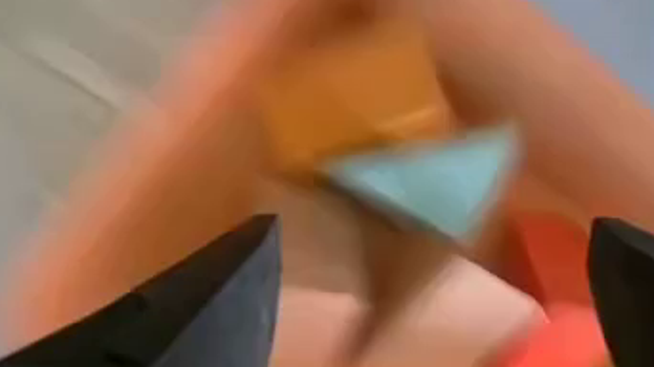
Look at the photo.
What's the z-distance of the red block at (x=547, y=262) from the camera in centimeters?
18.8 centimetres.
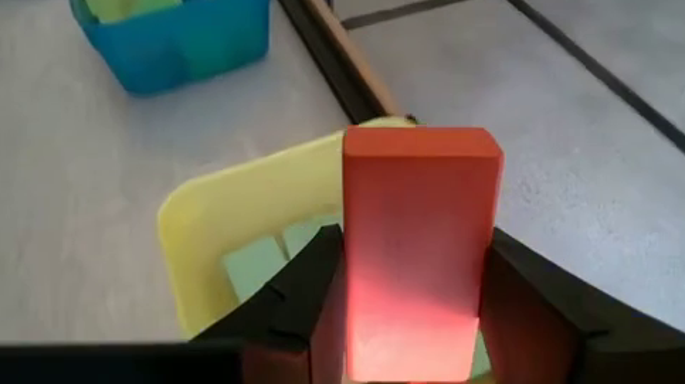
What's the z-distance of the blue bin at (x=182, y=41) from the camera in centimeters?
31.0 centimetres.
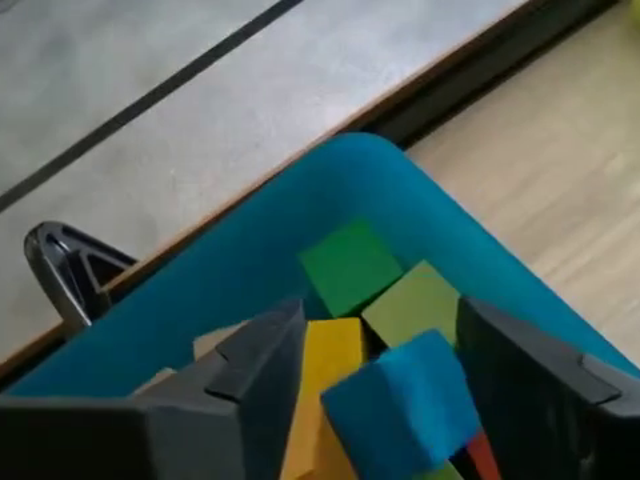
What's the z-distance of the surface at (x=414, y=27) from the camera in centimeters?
134.8 centimetres.
